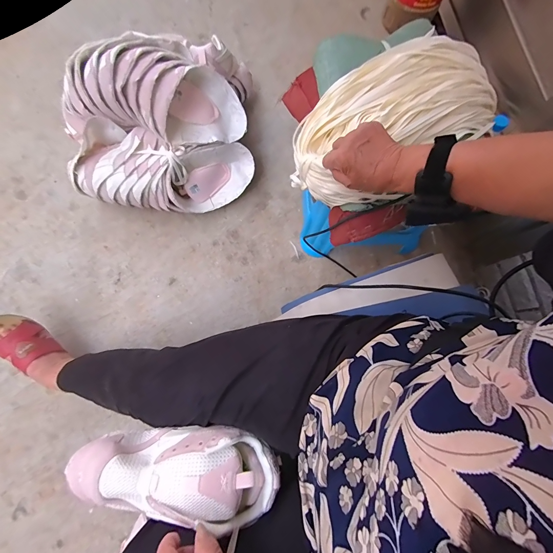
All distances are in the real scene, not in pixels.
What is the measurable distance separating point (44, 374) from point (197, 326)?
0.32 m

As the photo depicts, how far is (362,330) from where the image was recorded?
379 mm

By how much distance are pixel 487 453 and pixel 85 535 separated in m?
0.86

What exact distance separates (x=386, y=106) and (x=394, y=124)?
34 mm

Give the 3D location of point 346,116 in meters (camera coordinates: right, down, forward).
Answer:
(0.111, -0.252, 0.472)

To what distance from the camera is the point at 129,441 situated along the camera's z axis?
389mm

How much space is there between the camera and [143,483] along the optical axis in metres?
0.35

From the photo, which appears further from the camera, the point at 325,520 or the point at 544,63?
the point at 544,63

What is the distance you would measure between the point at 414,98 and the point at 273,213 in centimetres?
42.7

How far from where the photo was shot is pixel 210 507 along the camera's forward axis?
1.116 feet

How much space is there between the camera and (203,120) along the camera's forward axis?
27.27 inches

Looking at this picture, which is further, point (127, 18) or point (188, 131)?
point (127, 18)

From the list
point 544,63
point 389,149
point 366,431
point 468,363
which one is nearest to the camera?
point 468,363

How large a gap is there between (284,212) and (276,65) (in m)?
0.50

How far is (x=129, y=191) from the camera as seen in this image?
0.69 meters

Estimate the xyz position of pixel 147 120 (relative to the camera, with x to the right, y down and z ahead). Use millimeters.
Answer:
(-276, -334, 639)

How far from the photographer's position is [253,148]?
2.802ft

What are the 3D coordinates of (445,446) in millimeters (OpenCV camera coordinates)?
(103, 104, 183)

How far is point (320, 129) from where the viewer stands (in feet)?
1.58

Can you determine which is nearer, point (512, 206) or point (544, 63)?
point (512, 206)

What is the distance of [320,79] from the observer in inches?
21.54

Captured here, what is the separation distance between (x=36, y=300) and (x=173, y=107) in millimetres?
585

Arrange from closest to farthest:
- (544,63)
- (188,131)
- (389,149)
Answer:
(389,149) < (188,131) < (544,63)
